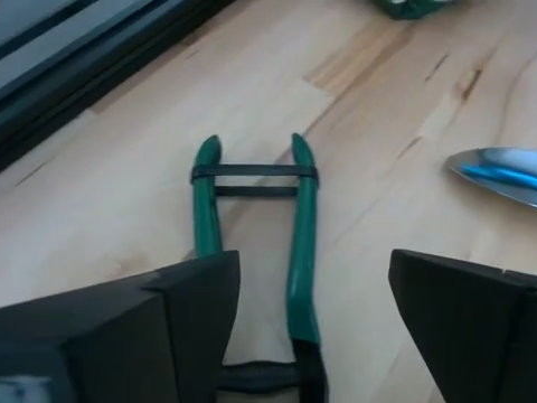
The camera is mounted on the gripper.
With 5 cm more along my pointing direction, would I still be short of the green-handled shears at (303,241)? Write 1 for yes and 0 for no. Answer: 0
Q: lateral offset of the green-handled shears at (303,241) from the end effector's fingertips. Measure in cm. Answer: left by 0.3
